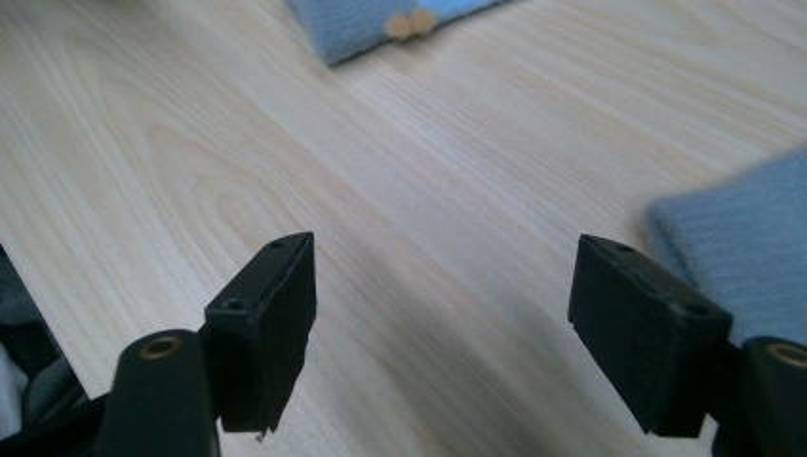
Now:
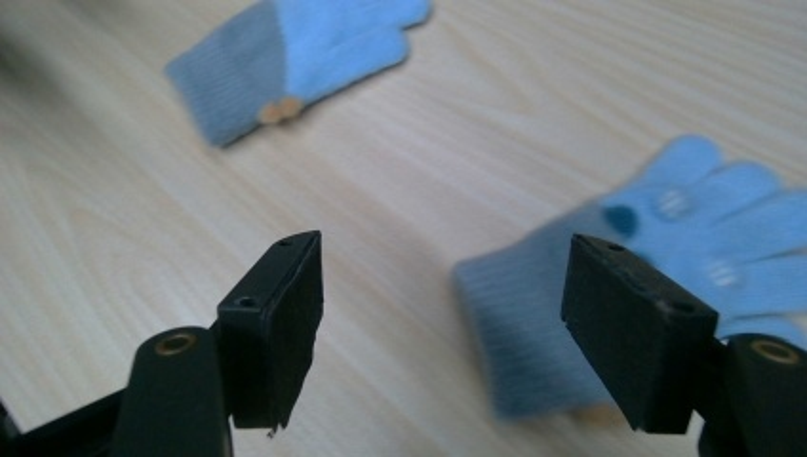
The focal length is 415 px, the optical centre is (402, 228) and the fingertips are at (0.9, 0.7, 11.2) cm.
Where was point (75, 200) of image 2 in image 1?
[154, 116]
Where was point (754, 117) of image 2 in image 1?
out of view
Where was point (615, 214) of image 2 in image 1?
out of view
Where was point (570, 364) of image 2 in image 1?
out of view
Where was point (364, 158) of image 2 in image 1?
[509, 85]
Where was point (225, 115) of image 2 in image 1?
[346, 23]
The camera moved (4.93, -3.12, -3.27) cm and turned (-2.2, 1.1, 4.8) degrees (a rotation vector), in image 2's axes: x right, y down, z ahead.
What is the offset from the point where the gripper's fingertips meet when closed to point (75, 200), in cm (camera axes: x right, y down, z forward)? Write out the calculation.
Match in image 1: (154, 116)
Lens distortion: small
Without the rotation = (154, 116) rotated by (2.2, -1.1, -4.8) degrees = (131, 119)
Shift in y = 119 − 200 = -81 px
Pixels from centre = 119 − 228 = -109 px
Depth = (focal length × move down − pixels from centre × move ahead) ÷ shift = (415 × (-3.12) − (-109) × (-3.27)) ÷ (-81) = (-1294.8 − 356.43) ÷ (-81) = -1651.23 ÷ (-81) = 20.4 cm
Right of the camera ≈ -16.3 cm
Down from the camera ≈ -1.4 cm
Offset = (right, down, depth) − fingertips = (-16.3, -1.4, 20.4) − (0.9, 0.7, 11.2) = (-17.2, -2.1, 9.2) cm
Between the fingers? no
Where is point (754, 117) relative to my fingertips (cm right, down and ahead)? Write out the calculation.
Match in image 1: out of view, so can't triangulate
Depth ≈ 16.6 cm
Right of the camera = (x − centre x) × depth ÷ focal length = (754 − 402) × 16.6 ÷ 415 = 14.1 cm
Down from the camera = (y − centre y) × depth ÷ focal length = (117 − 228) × 16.6 ÷ 415 = -4.4 cm
Offset = (right, down, depth) − fingertips = (14.1, -4.4, 16.6) − (0.9, 0.7, 11.2) = (13.2, -5.1, 5.4) cm
Between the fingers? no
